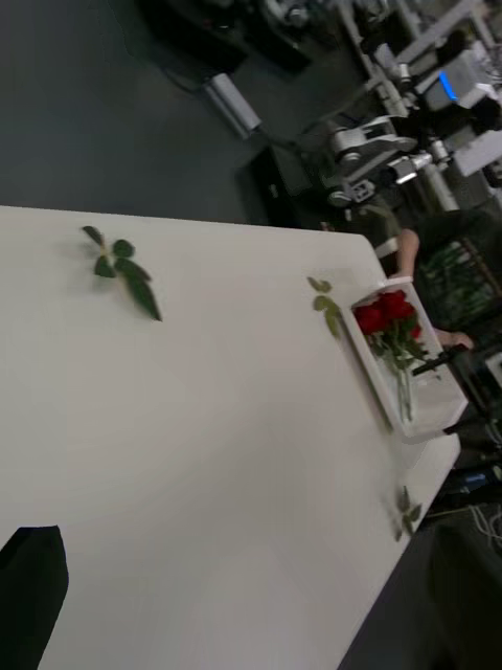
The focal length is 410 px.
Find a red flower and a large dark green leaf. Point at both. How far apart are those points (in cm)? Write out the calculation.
Red flower: pixel (370, 319), depth ~ 94.8 cm
Large dark green leaf: pixel (91, 231), depth ~ 52.0 cm
Offset in the image plane ~ 49.1 cm
Depth offset = 94.8 - 52.0 = 42.8 cm
Straight-line distance = sqrt(offset in the image plane**2 + depth offset**2) = sqrt(49.1**2 + 42.8**2) = 65.1 cm
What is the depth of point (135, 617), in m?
0.416
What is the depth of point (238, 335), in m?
0.695
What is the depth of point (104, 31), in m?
2.001
